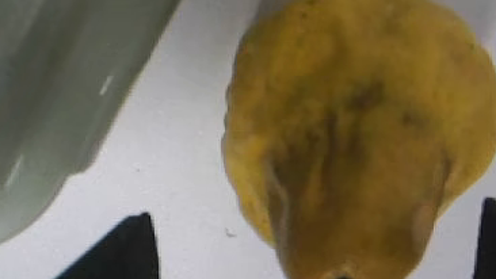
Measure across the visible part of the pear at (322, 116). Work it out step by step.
Actual size ~ 6.5 cm
Endpoints: (236, 54), (448, 207)
Apparent size = sqrt((448 - 236)**2 + (207 - 54)**2) = 261 px
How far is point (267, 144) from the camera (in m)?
0.145
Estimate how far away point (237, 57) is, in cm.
17.2
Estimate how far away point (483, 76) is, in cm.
15.5
